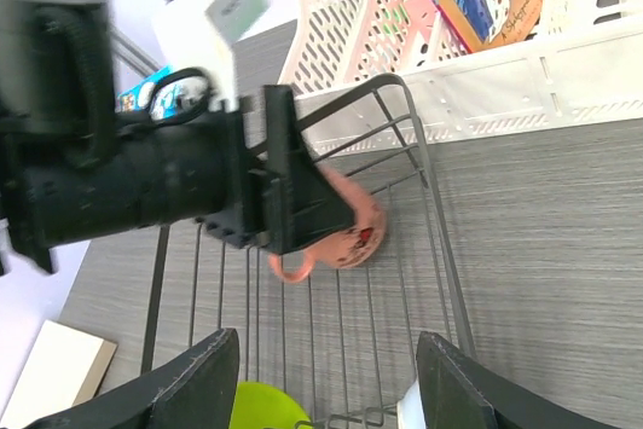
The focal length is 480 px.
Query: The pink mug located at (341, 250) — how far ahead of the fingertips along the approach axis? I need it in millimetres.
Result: about 178 millimetres
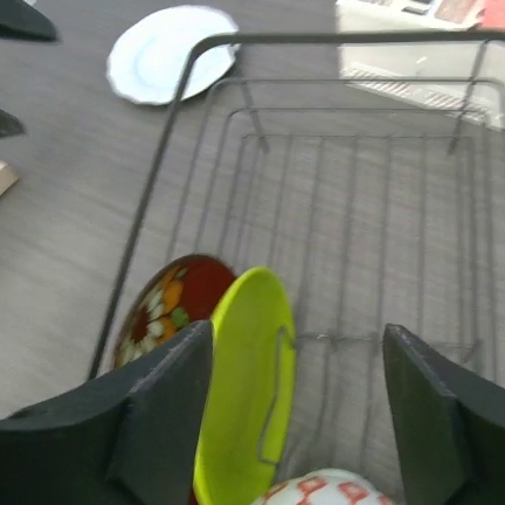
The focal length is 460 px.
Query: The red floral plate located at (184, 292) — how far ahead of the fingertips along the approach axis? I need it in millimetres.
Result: about 84 millimetres
